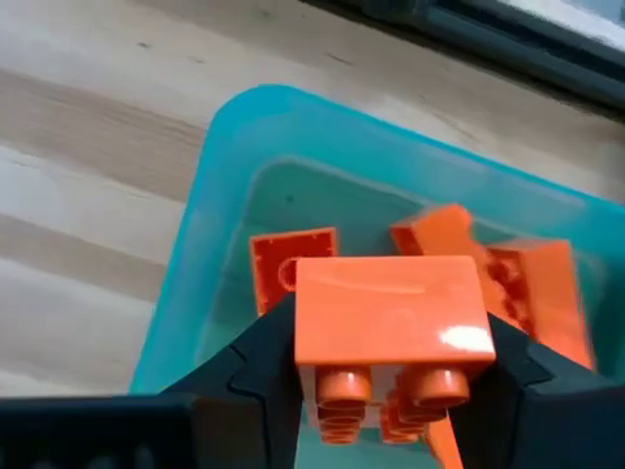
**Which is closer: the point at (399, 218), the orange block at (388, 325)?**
orange block at (388, 325)

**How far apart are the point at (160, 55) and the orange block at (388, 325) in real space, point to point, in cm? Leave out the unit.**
16.3

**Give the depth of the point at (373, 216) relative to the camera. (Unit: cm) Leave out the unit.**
18.6

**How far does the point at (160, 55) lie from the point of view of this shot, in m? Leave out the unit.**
0.181

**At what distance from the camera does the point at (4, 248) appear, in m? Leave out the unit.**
0.179

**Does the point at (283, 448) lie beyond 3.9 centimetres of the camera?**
Yep.

